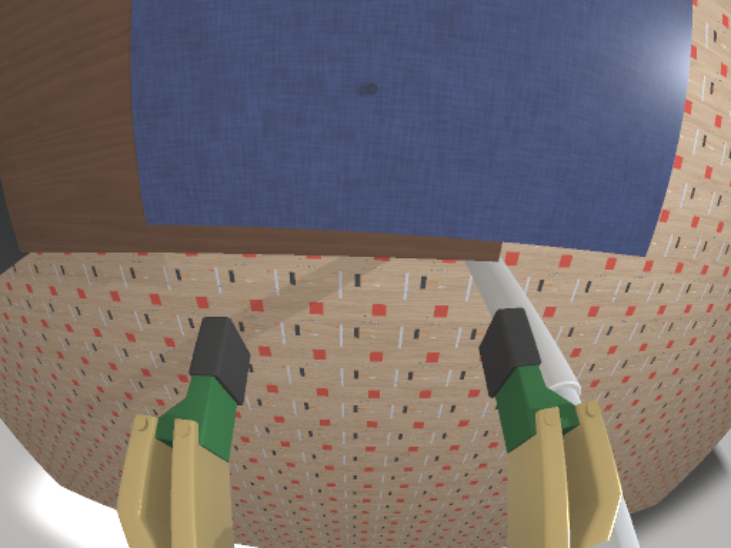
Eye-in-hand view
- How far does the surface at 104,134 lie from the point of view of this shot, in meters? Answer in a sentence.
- In this image, the depth of the surface at 104,134 is roughly 0.317 metres.
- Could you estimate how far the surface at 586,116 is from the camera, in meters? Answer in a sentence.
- The surface at 586,116 appears at a camera distance of 0.303 metres.
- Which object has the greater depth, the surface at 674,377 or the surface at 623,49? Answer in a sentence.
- Of the surface at 674,377 and the surface at 623,49, the more distant from the viewpoint is the surface at 674,377.
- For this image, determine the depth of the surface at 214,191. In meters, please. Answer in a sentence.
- The distance from the camera to the surface at 214,191 is 0.354 metres.
